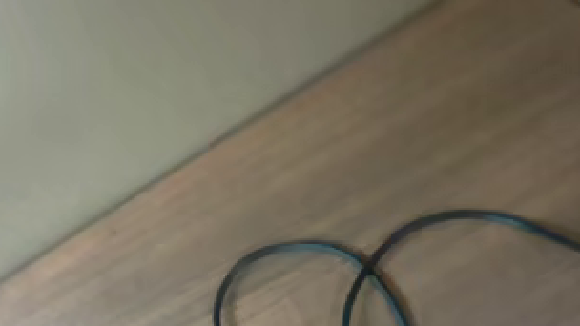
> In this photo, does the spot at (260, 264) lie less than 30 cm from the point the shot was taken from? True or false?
false
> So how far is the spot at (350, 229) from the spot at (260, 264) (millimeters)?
70 mm
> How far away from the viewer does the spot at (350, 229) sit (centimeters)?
45.4 cm
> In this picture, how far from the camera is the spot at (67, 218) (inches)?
19.7 in
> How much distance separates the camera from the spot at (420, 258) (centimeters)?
43.2 cm
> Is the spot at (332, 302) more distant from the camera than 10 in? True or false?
true
